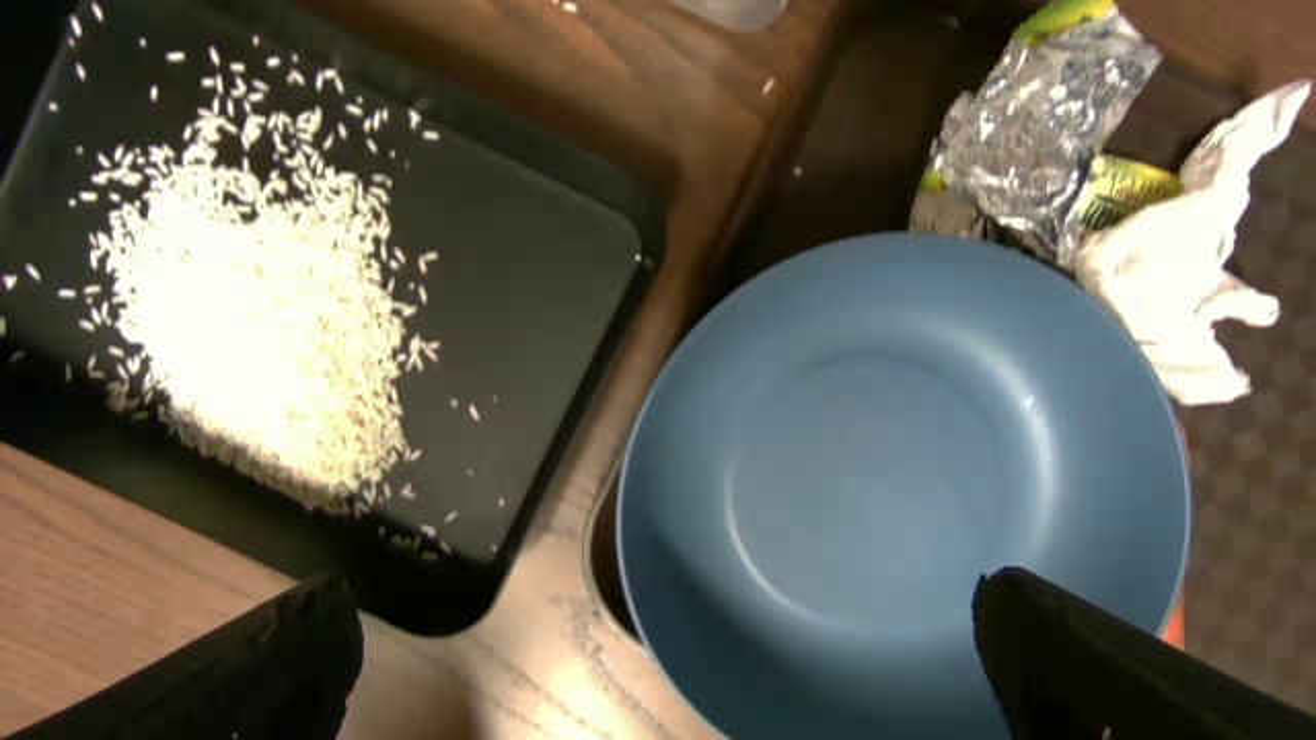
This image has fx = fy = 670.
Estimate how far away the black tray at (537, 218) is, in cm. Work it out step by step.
True size ≈ 19.8 cm
Edge pixels: (154, 509), (371, 50)
Size in the image = √((371 - 154)² + (509 - 50)²) = 508 px
Distance = focal length × true size / size in the image = 670 × 19.8 / 508 = 26.1 cm
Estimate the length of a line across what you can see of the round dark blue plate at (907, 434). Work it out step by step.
True size ≈ 19.8 cm
Edge pixels: (622, 487), (1187, 487)
Size in the image = 1187 - 622 = 565 px
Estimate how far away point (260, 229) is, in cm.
27.1
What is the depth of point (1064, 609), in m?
0.078
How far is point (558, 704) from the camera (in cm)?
29.0
